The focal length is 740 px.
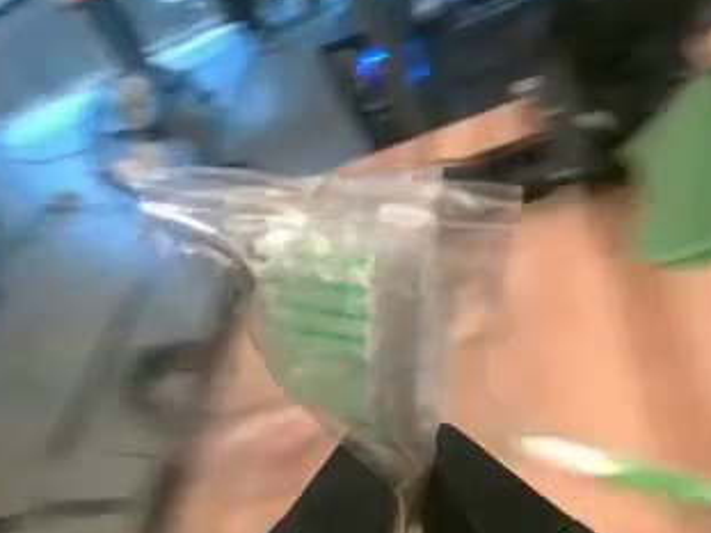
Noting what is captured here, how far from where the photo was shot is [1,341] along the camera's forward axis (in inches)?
127.13

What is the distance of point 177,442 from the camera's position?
0.554 meters

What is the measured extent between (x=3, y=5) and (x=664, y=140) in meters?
4.680

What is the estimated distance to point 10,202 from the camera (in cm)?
450.1

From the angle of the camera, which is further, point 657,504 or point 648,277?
point 648,277

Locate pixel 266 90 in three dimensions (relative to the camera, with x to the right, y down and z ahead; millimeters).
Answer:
(-450, -876, 3793)

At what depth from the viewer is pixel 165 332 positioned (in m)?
0.626

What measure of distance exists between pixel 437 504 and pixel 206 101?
3727mm

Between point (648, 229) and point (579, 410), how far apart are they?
0.153m

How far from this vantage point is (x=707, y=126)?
0.474 m

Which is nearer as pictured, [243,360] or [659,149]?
[659,149]

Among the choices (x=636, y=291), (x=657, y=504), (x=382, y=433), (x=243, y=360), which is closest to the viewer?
(x=382, y=433)

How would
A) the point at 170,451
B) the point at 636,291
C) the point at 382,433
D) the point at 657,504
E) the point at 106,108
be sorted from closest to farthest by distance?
1. the point at 382,433
2. the point at 657,504
3. the point at 636,291
4. the point at 170,451
5. the point at 106,108

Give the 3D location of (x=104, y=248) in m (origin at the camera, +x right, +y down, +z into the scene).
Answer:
(-1.203, -0.084, 3.532)

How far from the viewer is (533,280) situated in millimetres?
537

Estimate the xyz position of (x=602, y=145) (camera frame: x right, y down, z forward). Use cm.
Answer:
(18.9, -9.2, 58.1)

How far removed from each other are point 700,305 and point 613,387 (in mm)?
77

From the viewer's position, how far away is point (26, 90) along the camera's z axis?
15.212 feet

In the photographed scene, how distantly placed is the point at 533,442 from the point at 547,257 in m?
0.174

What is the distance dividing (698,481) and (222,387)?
37.1cm

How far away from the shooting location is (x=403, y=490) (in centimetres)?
8.7

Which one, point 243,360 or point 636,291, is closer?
point 636,291

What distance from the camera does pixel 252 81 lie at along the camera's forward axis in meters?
3.993
